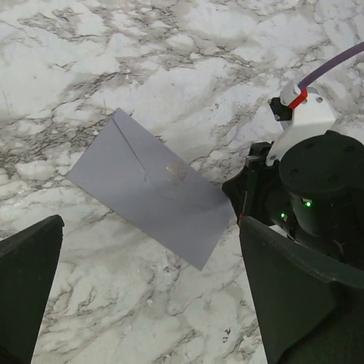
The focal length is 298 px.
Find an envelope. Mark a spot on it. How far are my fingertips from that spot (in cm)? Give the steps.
Where the fingertips would meet: pixel (150, 223), depth: about 14.9 cm
Envelope: pixel (146, 186), depth: about 38.6 cm
Ahead = object depth - fingertip depth = 38.6 - 14.9 = 23.7 cm
Right of the fingertips: about -1.6 cm
Down from the fingertips: about -1.8 cm
Distance = sqrt(ahead^2 + right^2 + down^2) = sqrt(23.7^2 + (-1.6)^2 + (-1.8)^2) = 23.8 cm
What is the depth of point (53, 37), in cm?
35.3
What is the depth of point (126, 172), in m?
0.377
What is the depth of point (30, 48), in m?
0.342
